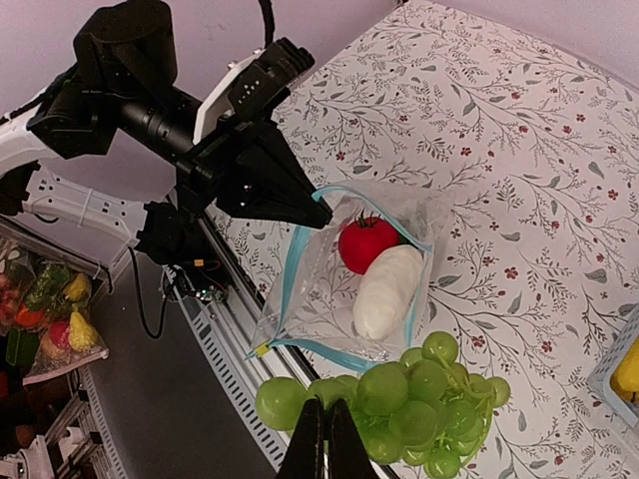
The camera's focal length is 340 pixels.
**Question:** Compute the depth of the red tomato near [366, 242] in camera coordinates.
**Answer:** The camera is 40.3 cm from the red tomato near [366, 242].

**Question:** What depth would a depth sensor at the camera report for the white radish near [388, 289]?
**Answer:** 33.0 cm from the camera.

**Question:** I'm checking: the spot at [314, 356] further than 60 cm from the camera? (Y/N)
**Answer:** N

**Question:** Along the viewing direction, how far away is the spot at [79, 439]?
**Answer:** Depth: 56.3 cm.

**Question:** The spot at [180, 241] — depth?
**Answer:** Its depth is about 51.8 cm.

**Question:** What's the 3D distance the white radish near [388, 289] to the red tomato near [366, 242]?
**Answer:** Estimated: 8.7 cm.

**Question:** The spot at [249, 144] from the spot at [180, 241], distance?
**Answer:** About 34.8 cm.

